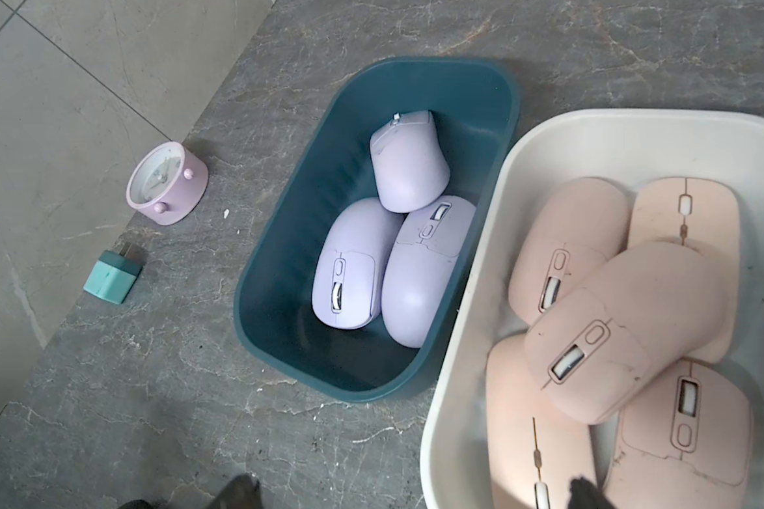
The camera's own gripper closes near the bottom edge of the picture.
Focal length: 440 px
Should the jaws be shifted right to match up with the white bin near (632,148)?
Yes
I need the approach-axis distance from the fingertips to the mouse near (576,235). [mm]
184 millimetres
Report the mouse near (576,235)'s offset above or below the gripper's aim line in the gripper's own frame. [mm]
Down: 27 millimetres
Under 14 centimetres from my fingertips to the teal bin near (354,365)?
No
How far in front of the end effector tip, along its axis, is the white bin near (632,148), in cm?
20.6 centimetres
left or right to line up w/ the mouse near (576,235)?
Right
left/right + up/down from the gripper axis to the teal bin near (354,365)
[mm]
Left: 48 millimetres, down: 132 millimetres
